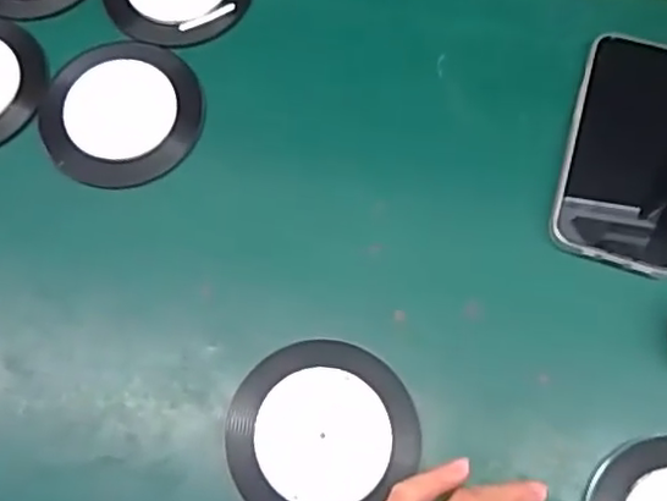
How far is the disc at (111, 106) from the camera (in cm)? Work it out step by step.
Endpoints: (38, 114), (205, 114)
Real size ≈ 10.4 cm
Size in the image = 205 - 38 = 167 px
Focal length ≈ 750 px
Depth = focal length · real size / size in the image = 750 · 10.4 / 167 = 46.7 cm
